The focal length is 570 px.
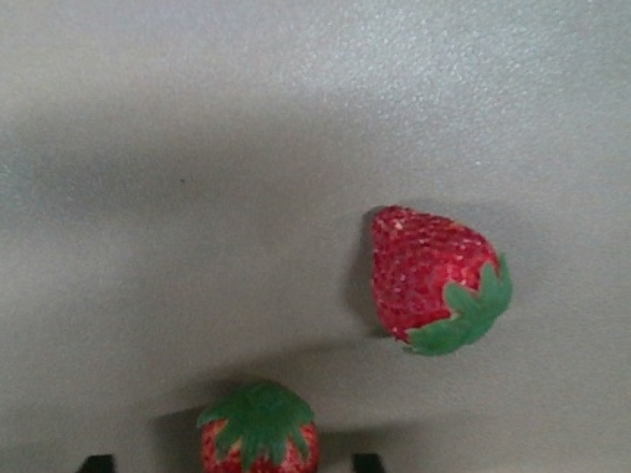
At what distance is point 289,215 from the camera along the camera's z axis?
14.8 centimetres

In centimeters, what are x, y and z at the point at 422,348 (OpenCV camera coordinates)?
(2.5, 2.6, 13.2)

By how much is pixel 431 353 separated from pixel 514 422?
0.046 m

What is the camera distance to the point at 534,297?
155 mm

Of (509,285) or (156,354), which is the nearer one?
(509,285)

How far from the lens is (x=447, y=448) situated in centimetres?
16.2

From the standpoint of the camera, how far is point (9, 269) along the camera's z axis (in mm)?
147

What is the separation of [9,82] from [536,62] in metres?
0.129

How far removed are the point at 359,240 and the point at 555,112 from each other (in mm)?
57

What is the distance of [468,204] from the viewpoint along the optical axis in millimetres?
149

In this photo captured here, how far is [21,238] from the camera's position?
0.146 m

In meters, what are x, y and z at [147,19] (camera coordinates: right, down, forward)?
(-0.040, -0.052, 0.137)

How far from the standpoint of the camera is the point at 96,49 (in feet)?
0.452

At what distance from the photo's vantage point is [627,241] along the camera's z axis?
152 mm

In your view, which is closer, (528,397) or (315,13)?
(315,13)

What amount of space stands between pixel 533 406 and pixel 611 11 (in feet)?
0.336

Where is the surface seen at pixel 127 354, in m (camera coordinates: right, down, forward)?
(-0.052, 0.033, 0.153)

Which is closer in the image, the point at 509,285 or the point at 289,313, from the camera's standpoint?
the point at 509,285

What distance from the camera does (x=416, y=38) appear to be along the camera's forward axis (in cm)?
14.1

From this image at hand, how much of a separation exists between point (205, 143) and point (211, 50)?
22 mm

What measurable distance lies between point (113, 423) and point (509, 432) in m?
0.113
